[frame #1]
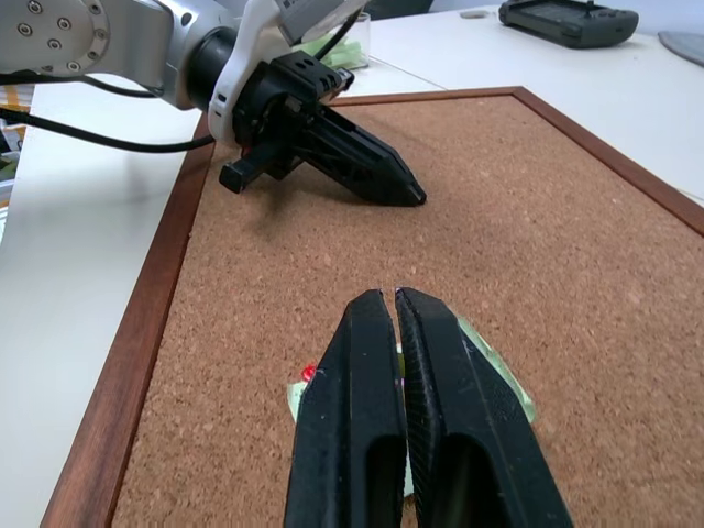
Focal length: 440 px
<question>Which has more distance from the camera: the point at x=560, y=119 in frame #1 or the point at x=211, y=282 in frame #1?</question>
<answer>The point at x=560, y=119 in frame #1.</answer>
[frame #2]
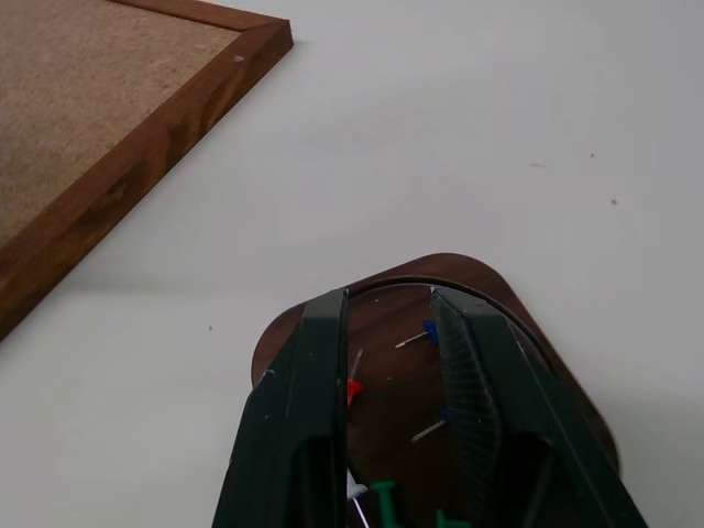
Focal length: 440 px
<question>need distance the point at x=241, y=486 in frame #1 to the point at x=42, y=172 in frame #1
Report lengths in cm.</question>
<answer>Approximately 29.7 cm.</answer>
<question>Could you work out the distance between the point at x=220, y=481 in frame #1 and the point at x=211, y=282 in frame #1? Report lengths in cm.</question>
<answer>Approximately 9.2 cm.</answer>
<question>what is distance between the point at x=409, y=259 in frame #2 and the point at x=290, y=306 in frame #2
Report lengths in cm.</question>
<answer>Approximately 5.0 cm.</answer>
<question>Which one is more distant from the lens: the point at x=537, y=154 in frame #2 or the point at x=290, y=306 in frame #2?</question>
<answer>The point at x=537, y=154 in frame #2.</answer>
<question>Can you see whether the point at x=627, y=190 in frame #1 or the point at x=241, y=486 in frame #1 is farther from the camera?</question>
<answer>The point at x=627, y=190 in frame #1.</answer>
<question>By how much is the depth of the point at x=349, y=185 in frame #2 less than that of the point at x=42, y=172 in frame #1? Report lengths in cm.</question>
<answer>11.7 cm.</answer>
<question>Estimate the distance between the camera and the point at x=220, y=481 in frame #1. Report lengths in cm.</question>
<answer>Approximately 12.6 cm.</answer>
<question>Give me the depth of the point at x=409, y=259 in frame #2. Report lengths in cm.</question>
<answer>Approximately 17.1 cm.</answer>
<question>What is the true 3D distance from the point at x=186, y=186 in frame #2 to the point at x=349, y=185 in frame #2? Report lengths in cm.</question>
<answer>Approximately 7.5 cm.</answer>
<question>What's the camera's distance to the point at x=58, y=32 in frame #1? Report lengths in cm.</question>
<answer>Approximately 21.6 cm.</answer>
